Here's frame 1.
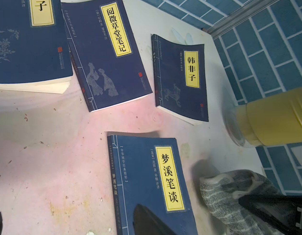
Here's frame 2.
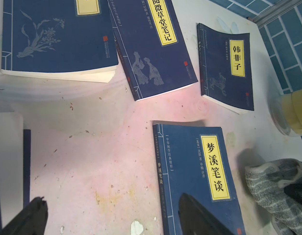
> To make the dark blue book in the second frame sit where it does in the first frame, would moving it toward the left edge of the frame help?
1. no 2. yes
2.
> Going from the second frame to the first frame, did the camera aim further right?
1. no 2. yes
2.
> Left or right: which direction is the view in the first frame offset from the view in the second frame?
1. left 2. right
2.
